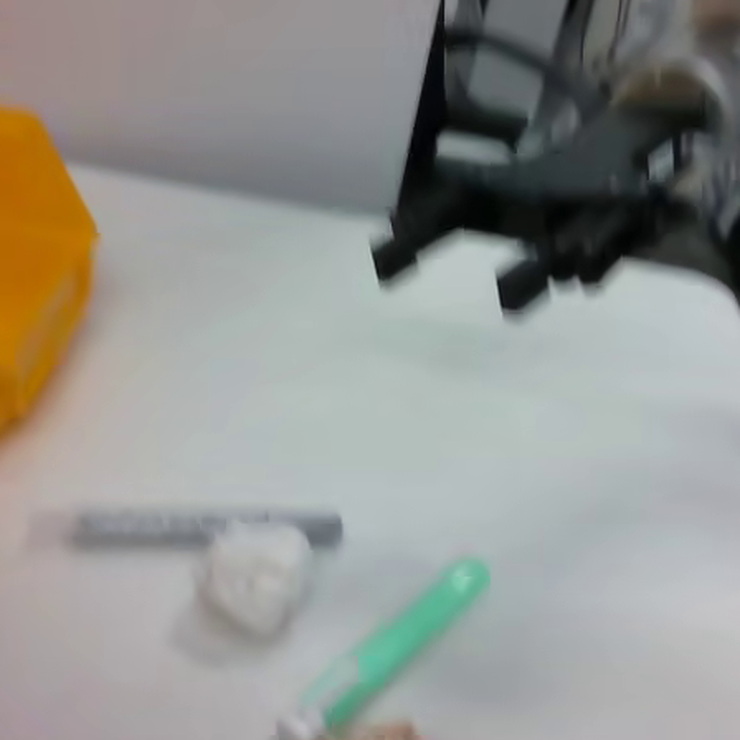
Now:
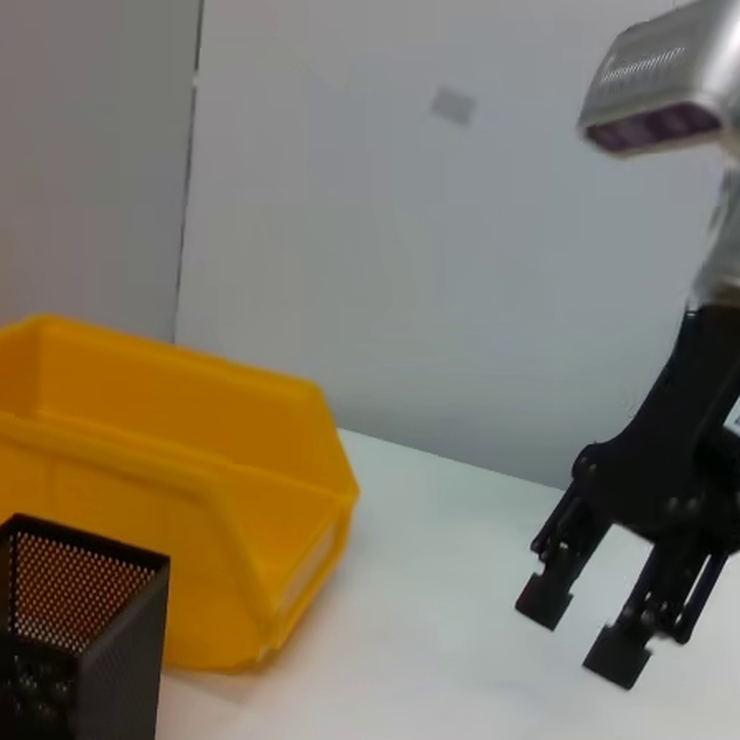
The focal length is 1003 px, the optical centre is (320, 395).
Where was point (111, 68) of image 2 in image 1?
out of view
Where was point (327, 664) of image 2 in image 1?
[82, 420]
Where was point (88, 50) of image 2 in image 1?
out of view
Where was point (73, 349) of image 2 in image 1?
out of view
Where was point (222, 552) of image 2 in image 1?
out of view
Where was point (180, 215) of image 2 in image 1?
out of view
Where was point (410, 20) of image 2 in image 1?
out of view
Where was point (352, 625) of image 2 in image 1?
[107, 375]
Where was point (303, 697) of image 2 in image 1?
[56, 457]
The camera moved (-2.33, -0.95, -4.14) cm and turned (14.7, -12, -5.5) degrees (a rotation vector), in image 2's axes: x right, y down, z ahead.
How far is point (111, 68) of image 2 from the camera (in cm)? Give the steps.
In image 1: out of view, so can't triangulate
Depth by eye ≈ 67.3 cm
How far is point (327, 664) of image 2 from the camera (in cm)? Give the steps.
In image 1: (82, 420)
Lens distortion: small
Without the rotation = (82, 420) rotated by (-14.7, 12, 5.5) degrees = (279, 668)
Shift in x = 279 - 327 = -48 px
Pixels from centre = 279 - 320 = -41 px
Depth = (focal length · move right - pixels from centre · move ahead) / shift = (1003 · (-2.33) - (-41) · (-4.14)) / (-48) = (-2336.99 - 169.74) / (-48) = -2506.73 / (-48) = 52.2 cm
